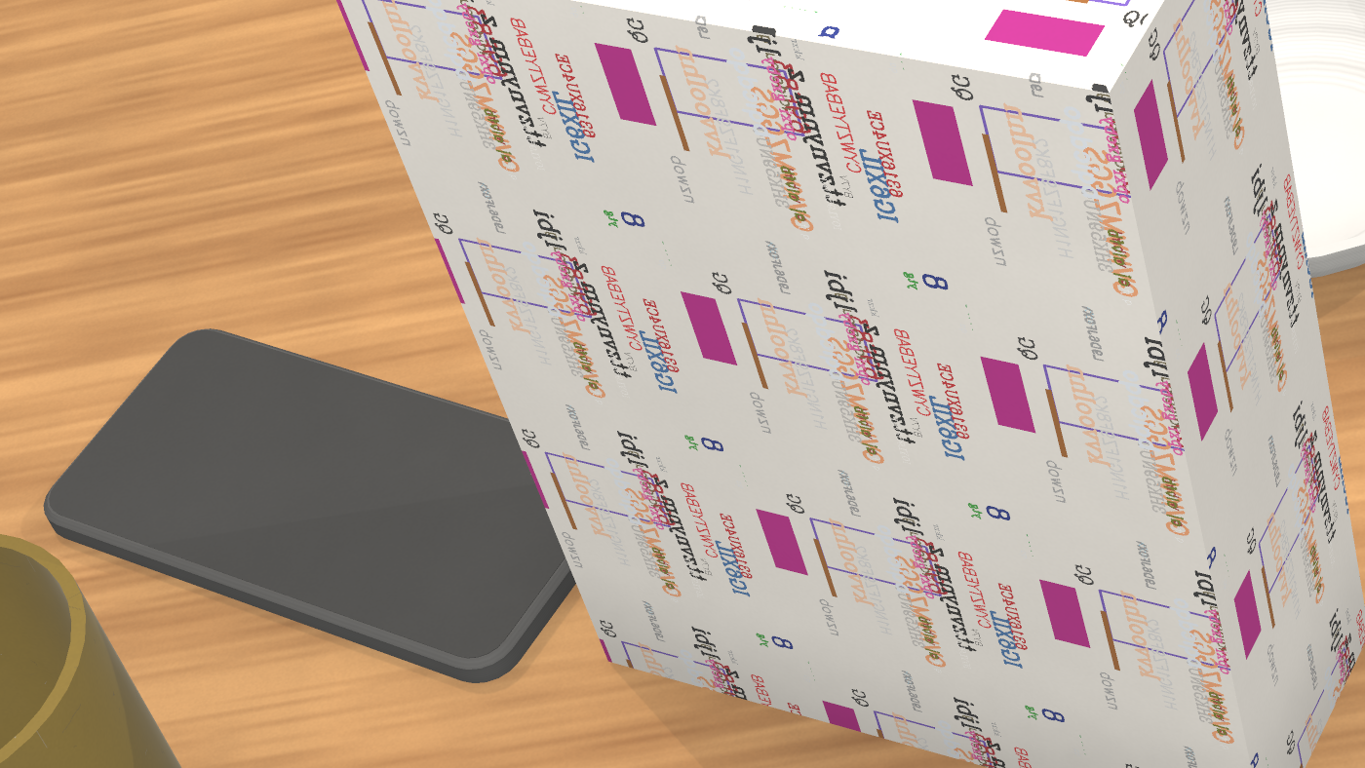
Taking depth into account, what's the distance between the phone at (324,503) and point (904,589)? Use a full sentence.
The distance separating the phone at (324,503) and point (904,589) is roughly 18.1 cm.
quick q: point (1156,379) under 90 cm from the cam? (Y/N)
Y.
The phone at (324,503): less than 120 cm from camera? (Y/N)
Y.
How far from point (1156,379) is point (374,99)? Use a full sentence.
The segment joining point (374,99) and point (1156,379) has a length of 37.5 cm.
